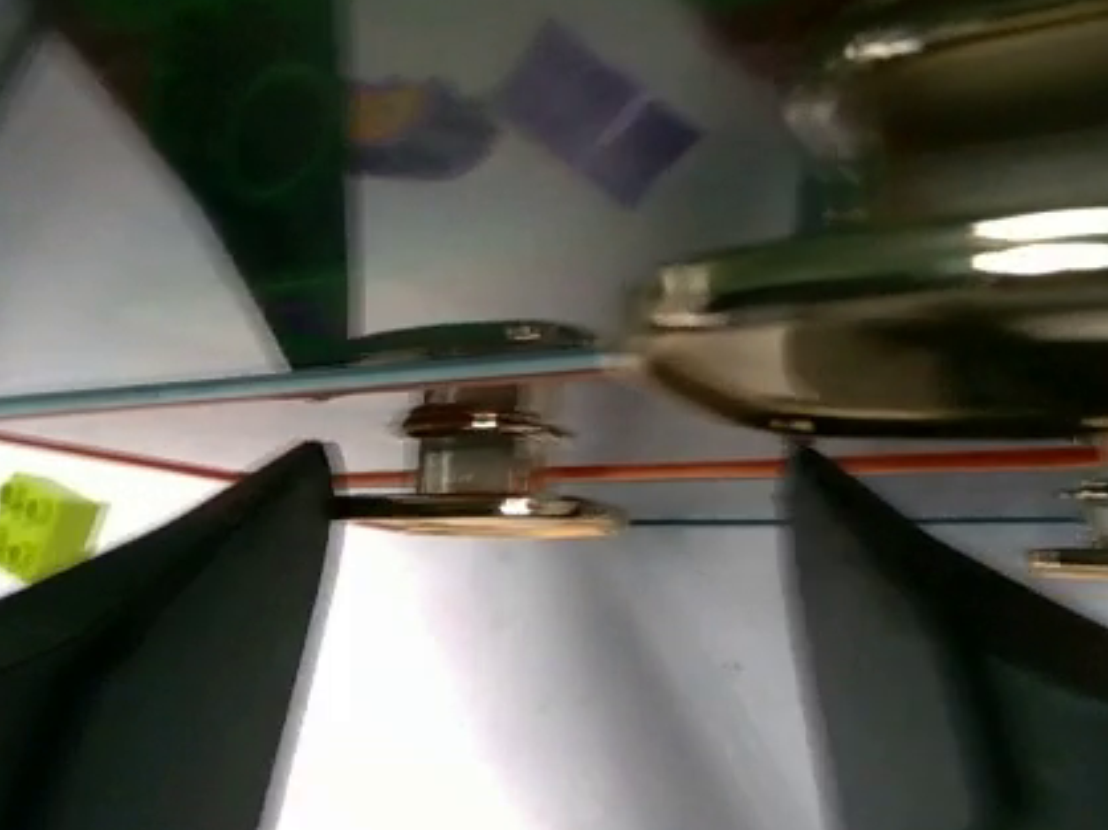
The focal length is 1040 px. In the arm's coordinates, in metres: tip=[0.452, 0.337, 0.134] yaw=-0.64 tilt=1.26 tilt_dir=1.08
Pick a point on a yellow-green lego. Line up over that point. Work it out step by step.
Yellow-green lego: pixel (41, 531)
Going straight down, the gripper lands at: (561, 470)
Error right in the image ≈ -0.252 m
Error up in the image ≈ 0.024 m (as if seen from straight overhead; perspective puts the point's pixel below the landing spot)
Image right, in the arm's axes = (cos(yaw), sin(yaw)) = (cos(-0.64), sin(-0.64)) = (0.802, -0.597)
Image up, in the arm's axes = (-sin(yaw), cos(yaw)) = (0.597, 0.802)
Move = error right × image right + error up × image up = -0.252 × (0.802, -0.597) + 0.024 × (0.597, 0.802) = (-0.188, 0.170) m
Goal = tip + move = (0.452, 0.337) + (-0.188, 0.170) = (0.264, 0.507) m
Length of the move = √((-0.188)² + 0.170²) = 0.253 m
Lined up to begin with (within 0.02 m)? 0.253 ≥ 0.02, so no
